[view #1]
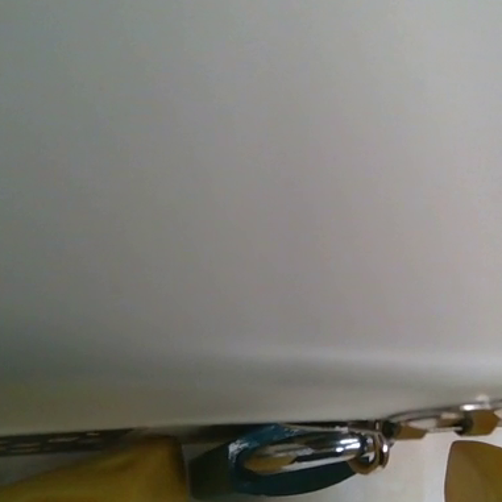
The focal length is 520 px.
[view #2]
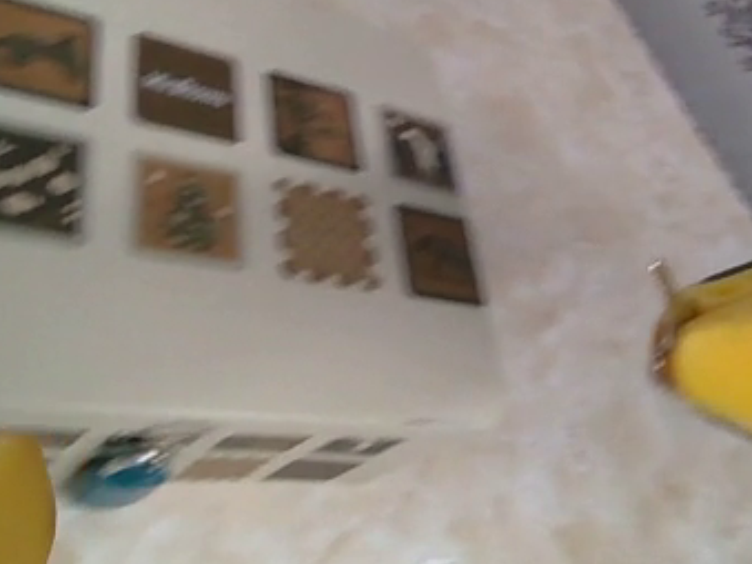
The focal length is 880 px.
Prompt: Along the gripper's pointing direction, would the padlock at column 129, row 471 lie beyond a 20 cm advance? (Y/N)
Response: N

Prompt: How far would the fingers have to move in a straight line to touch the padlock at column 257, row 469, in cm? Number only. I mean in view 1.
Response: 1.2

